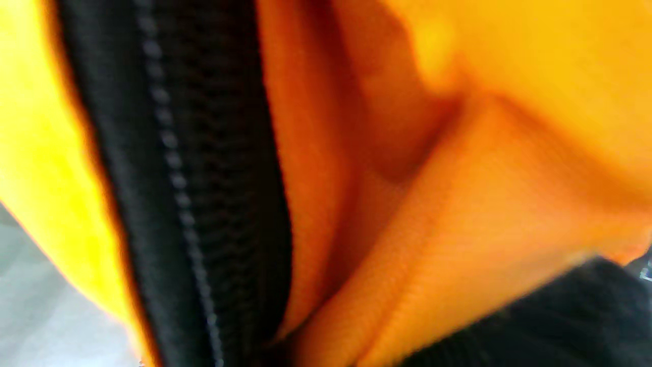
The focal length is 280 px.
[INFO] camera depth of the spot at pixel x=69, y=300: 441 millimetres
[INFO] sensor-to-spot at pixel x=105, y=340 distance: 478 millimetres
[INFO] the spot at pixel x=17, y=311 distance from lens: 404 millimetres
